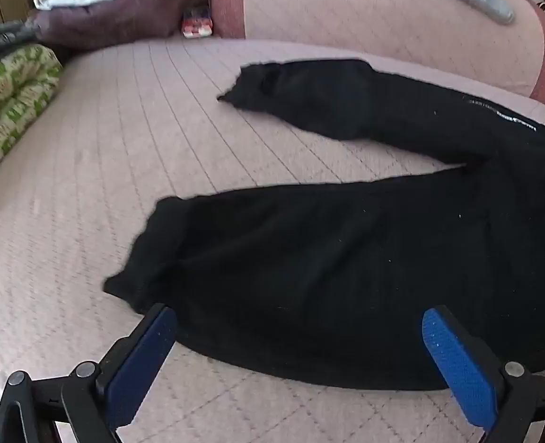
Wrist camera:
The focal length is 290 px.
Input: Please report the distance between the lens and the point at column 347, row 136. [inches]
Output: 11.5 in.
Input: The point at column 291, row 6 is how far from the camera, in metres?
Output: 0.436 m.
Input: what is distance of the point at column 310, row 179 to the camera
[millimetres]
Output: 256 mm.
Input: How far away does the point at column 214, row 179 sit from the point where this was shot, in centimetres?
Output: 25.8 cm.
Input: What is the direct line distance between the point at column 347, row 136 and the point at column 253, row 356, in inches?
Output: 9.1 in.
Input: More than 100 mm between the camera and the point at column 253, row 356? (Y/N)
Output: Y.
